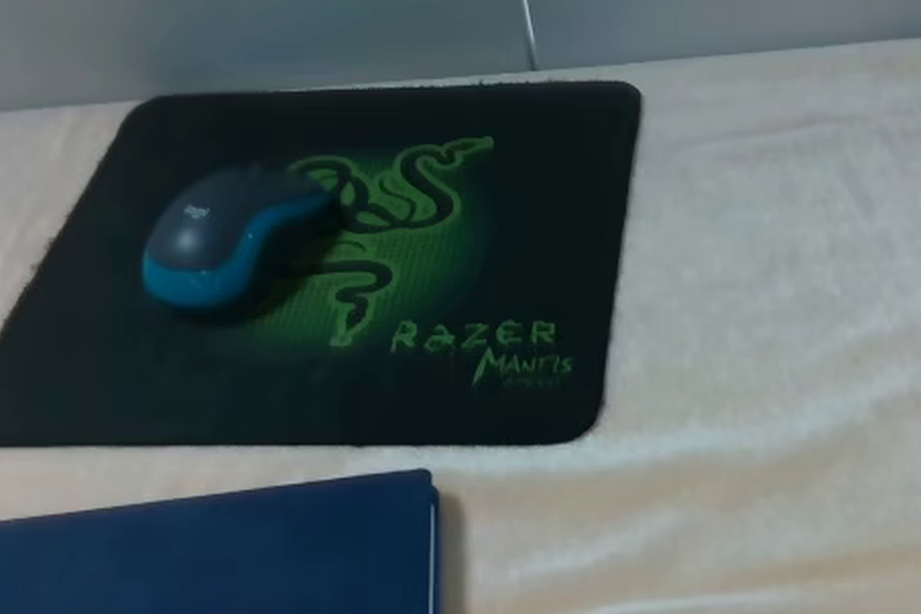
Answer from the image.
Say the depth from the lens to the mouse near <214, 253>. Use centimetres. 54.7 cm
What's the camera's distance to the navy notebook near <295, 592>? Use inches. 17.0 in
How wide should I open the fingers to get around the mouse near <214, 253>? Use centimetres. 5.6 cm
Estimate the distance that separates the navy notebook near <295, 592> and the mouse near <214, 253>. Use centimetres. 19.0 cm
